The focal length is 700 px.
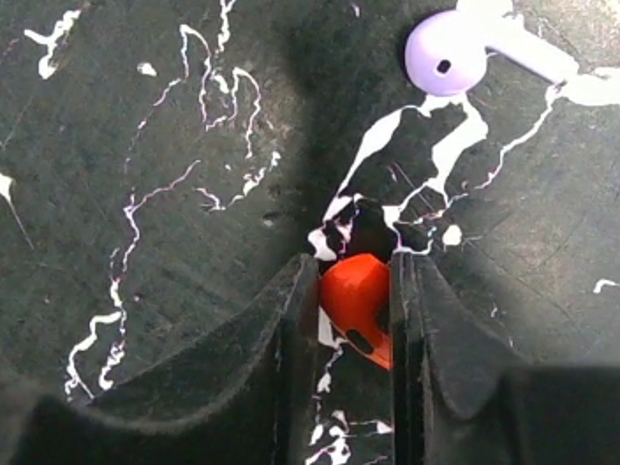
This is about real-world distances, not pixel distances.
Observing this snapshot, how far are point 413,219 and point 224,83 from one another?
48 mm

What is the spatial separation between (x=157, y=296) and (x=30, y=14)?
0.213 ft

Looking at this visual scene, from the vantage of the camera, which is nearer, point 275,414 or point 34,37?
point 275,414

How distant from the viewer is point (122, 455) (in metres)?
0.040

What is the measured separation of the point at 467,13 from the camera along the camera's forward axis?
12.9cm

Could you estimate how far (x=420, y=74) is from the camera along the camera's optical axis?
0.129 m

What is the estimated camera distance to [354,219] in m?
0.149

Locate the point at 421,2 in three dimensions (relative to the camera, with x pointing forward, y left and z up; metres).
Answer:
(0.131, -0.022, 0.045)

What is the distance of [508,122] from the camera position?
0.137 metres

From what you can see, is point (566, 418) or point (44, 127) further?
point (44, 127)

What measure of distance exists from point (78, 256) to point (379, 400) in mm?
76

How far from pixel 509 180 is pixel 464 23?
0.035 m

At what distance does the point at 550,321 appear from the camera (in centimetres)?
15.1

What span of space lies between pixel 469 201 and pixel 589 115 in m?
0.030

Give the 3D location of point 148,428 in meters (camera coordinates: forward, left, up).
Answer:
(0.045, 0.010, -0.012)

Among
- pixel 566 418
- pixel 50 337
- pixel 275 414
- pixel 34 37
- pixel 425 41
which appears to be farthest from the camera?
pixel 50 337

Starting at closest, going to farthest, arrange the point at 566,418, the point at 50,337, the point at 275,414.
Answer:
the point at 566,418, the point at 275,414, the point at 50,337

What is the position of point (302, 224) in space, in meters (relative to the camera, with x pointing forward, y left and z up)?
(0.151, 0.001, 0.002)

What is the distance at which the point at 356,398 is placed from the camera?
0.165 meters

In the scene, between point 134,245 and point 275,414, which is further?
point 134,245

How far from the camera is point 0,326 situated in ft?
0.562

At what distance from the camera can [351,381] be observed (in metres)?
0.164

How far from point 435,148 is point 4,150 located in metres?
0.092
